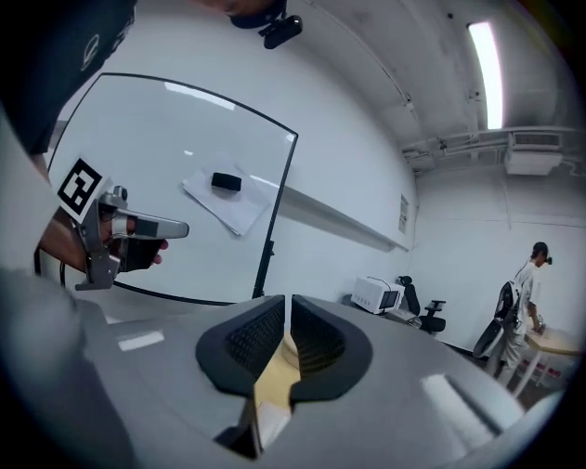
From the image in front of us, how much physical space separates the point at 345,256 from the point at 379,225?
1.773 feet

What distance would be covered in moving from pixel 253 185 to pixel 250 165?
0.087 meters

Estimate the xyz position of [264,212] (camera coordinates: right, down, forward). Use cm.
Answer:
(-12.6, -9.7, 60.0)

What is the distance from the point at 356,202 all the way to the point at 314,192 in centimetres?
49.4

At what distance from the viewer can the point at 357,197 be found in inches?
46.86

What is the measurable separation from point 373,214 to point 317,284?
3.044 feet

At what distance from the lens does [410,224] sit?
6.806 feet

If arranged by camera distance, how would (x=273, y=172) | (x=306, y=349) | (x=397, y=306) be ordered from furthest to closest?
(x=397, y=306) > (x=273, y=172) > (x=306, y=349)

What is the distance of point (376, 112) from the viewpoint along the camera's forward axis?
1.441m

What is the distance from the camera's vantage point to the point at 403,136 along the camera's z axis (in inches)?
64.89

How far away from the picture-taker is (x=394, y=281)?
2178mm

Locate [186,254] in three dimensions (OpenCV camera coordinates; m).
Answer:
(-0.403, 0.075, 0.454)

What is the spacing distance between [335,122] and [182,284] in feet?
5.136

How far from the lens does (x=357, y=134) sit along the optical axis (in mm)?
1189

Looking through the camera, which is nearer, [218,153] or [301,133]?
[218,153]

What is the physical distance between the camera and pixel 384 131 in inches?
60.78

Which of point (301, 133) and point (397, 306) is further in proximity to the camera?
point (397, 306)

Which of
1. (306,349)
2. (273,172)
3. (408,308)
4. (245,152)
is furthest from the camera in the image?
(408,308)

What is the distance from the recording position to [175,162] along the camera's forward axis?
39.9 cm

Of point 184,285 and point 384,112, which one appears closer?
point 184,285

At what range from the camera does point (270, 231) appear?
2.053 ft

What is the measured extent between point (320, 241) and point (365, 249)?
739mm

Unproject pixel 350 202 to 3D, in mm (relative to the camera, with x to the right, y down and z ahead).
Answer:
(494, -270, 1140)
